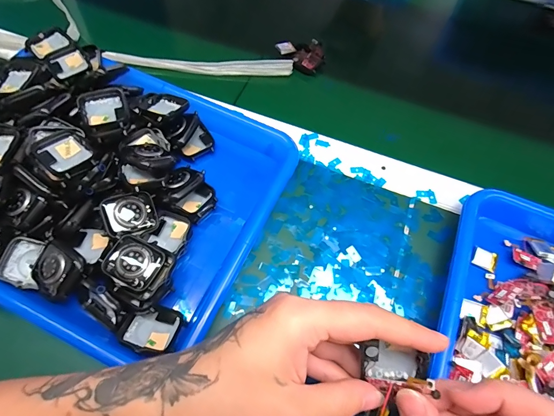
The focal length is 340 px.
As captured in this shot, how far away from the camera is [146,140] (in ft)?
1.087

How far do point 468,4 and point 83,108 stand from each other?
0.657 m

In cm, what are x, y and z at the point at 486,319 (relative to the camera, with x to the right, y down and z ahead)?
(17.7, 9.4, 28.4)

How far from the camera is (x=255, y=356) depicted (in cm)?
16.9

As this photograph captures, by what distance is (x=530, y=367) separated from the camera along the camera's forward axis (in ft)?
0.816

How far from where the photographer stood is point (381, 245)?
32.5 cm

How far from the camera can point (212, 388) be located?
0.548 feet

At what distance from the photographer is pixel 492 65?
0.654 metres

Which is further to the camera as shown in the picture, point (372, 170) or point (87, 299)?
point (372, 170)

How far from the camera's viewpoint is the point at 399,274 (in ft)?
1.034

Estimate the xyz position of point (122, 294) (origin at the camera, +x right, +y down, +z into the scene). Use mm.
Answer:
(-124, 69, 270)

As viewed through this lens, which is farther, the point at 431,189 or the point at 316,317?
the point at 431,189

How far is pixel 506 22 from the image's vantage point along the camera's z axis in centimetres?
59.1

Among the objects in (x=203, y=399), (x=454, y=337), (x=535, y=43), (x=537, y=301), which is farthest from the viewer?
(x=535, y=43)

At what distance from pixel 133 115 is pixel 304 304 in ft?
0.841

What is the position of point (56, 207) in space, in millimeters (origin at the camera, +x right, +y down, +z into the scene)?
(-192, -1, 293)

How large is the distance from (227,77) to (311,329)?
0.337m

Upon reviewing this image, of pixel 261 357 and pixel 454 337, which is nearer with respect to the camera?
pixel 261 357

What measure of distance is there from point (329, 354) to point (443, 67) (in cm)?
68.0

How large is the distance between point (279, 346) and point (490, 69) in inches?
28.73

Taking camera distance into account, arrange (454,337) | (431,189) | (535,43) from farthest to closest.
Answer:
(535,43) > (431,189) > (454,337)

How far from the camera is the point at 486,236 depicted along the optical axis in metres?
0.324

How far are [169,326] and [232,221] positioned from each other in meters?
0.107
